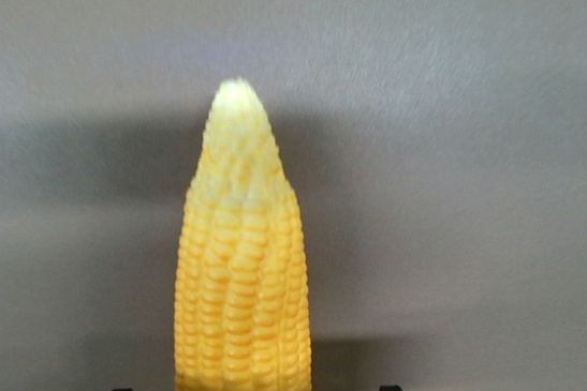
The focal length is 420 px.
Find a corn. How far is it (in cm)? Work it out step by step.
Position in the image: (241, 315)
Opposite edges: (176, 288), (306, 288)
Size in the image = 306 - 176 = 130 px
Real size ≈ 4.2 cm
Depth = focal length × real size / size in the image = 420 × 4.2 / 130 = 13.6 cm
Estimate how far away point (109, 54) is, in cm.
14.0
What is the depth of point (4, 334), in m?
0.170
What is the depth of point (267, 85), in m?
0.143
